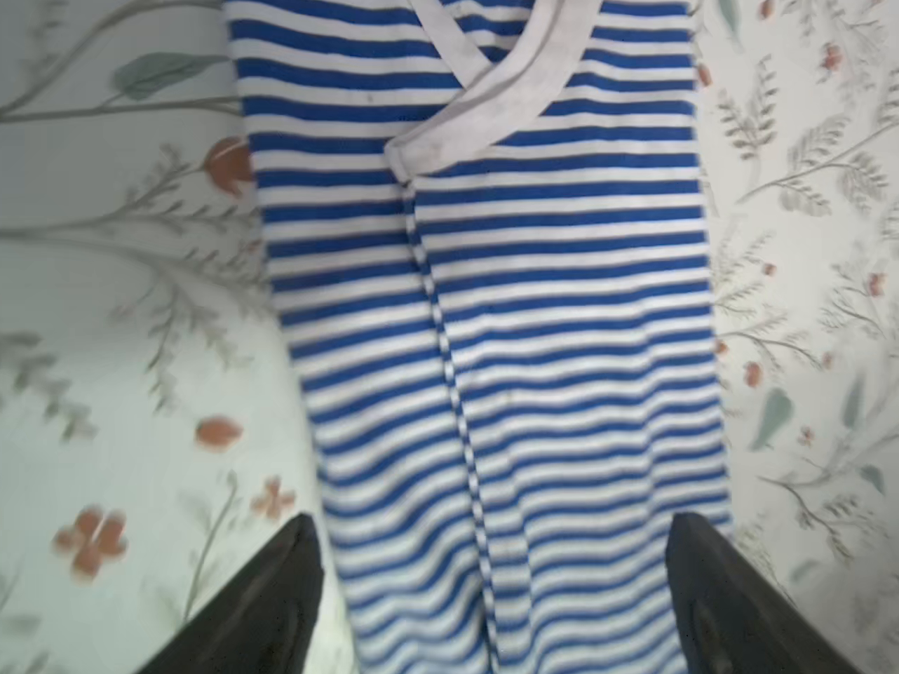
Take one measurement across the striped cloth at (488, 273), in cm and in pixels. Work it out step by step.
Real size ≈ 16.2 cm
Opposite edges: (273, 291), (706, 256)
Size in the image = √((706 − 273)² + (291 − 256)²) = 434 px
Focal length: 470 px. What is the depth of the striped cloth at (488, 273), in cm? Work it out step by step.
Distance from the camera = focal length × real size ÷ size in the image = 470 × 16.2 ÷ 434 = 17.5 cm
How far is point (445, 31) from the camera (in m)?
0.154
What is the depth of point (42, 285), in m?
0.121
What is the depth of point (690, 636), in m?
0.085
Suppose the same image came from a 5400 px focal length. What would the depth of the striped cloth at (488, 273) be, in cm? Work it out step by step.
Distance from the camera = focal length × real size ÷ size in the image = 5400 × 16.2 ÷ 434 = 201.6 cm
